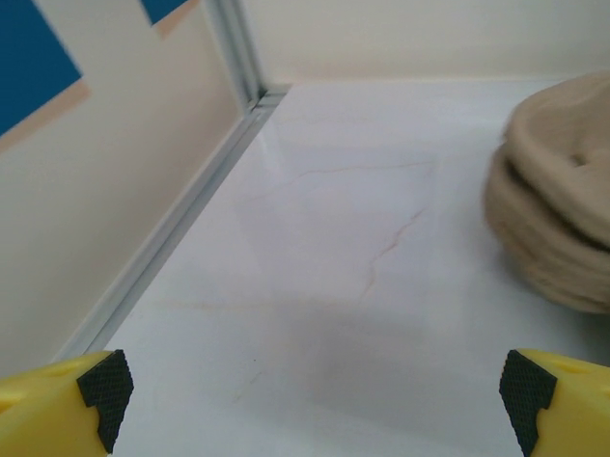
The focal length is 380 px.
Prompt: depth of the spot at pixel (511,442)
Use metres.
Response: 0.196

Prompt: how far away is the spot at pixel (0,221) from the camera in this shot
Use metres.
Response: 0.286

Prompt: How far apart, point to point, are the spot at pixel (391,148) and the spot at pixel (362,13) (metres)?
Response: 0.190

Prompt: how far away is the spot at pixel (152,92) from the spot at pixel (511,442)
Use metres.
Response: 0.435

